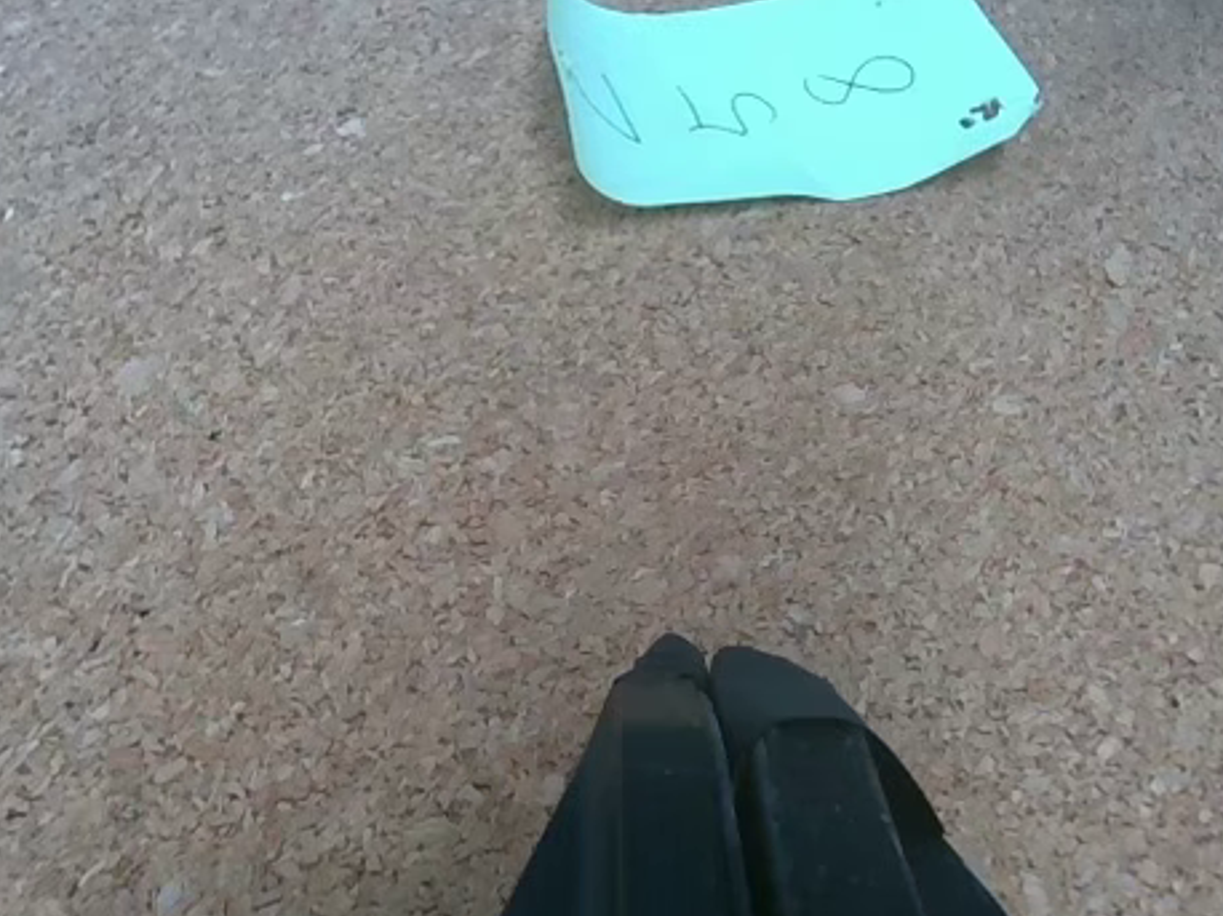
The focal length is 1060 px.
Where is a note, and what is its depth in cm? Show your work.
Pixel: (781, 81)
Opposite edges: (558, 80), (1028, 73)
Apparent size = √((1028 − 558)² + (80 − 73)²) = 470 px
Actual size ≈ 7.2 cm
Distance = focal length × actual size / apparent size = 1060 × 7.2 / 470 = 16.2 cm
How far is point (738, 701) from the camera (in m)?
0.089
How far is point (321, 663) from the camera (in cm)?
10.7
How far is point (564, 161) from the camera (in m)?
0.150
